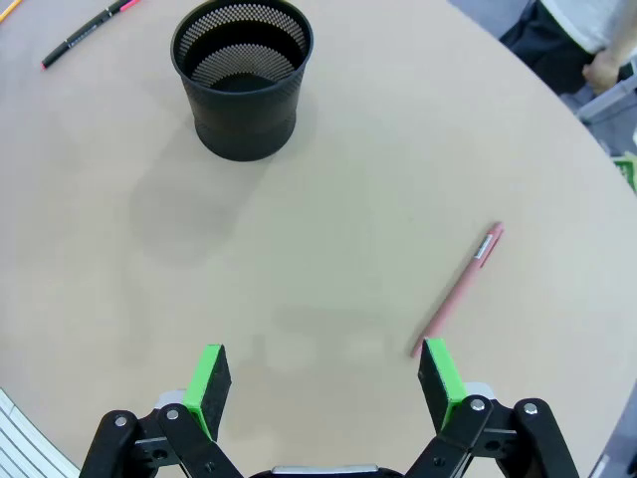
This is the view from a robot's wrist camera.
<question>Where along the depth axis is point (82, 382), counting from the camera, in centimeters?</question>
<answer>The distance from the camera to point (82, 382) is 22.9 centimeters.</answer>
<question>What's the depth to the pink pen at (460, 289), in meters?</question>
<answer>From where the picture was taken, the pink pen at (460, 289) is about 0.280 meters away.</answer>
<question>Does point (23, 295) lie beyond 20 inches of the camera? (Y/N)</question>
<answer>N</answer>
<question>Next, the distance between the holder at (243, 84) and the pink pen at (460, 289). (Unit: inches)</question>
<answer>The real-world distance between the holder at (243, 84) and the pink pen at (460, 289) is approximately 9.7 inches.</answer>
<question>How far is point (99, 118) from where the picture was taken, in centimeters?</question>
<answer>Looking through the camera, point (99, 118) is about 25.9 centimeters away.</answer>
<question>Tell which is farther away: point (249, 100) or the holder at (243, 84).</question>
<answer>Measured from the camera, the farther of point (249, 100) and the holder at (243, 84) is the holder at (243, 84).</answer>
